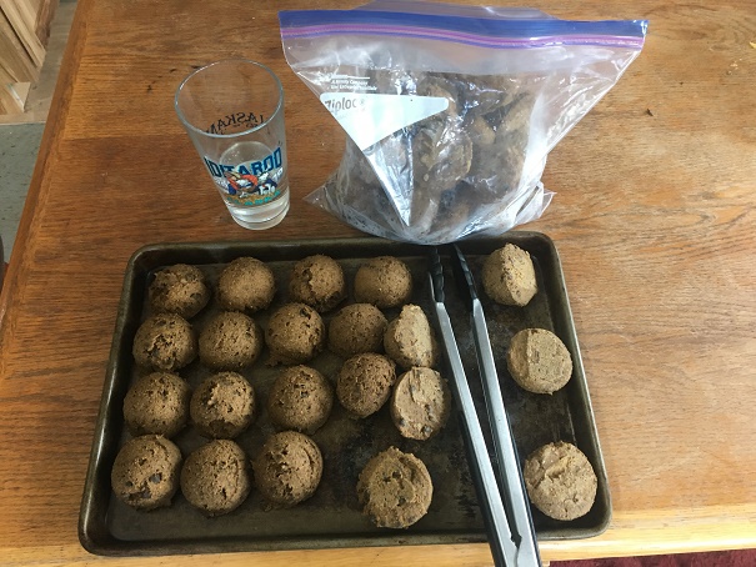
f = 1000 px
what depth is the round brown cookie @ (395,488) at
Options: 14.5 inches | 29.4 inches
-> 29.4 inches
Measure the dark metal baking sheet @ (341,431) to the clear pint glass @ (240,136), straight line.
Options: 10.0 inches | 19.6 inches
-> 10.0 inches
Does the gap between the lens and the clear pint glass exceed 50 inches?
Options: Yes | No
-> No
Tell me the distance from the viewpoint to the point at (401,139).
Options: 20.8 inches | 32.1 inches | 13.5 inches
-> 32.1 inches
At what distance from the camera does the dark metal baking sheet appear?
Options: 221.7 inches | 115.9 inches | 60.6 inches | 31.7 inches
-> 31.7 inches
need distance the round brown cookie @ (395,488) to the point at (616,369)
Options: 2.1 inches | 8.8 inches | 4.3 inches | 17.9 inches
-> 8.8 inches
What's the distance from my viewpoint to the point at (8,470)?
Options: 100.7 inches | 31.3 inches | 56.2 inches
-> 31.3 inches
